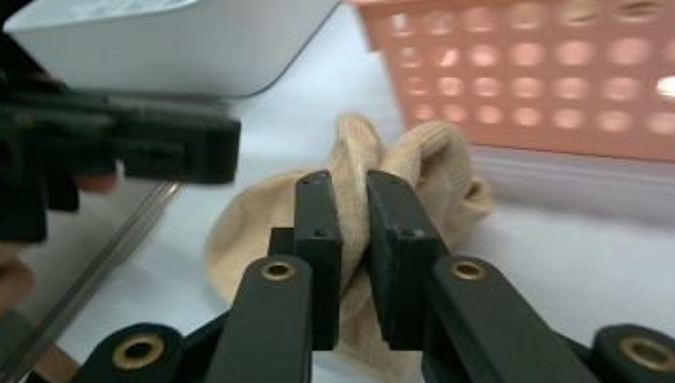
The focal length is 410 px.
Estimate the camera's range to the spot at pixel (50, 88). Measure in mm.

175 mm

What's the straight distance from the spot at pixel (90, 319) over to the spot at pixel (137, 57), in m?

0.200 m

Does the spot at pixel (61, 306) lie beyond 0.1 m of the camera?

yep

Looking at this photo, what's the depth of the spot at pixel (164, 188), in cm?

25.5 cm

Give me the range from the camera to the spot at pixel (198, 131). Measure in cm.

14.4 cm

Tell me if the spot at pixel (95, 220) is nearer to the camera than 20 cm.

nope

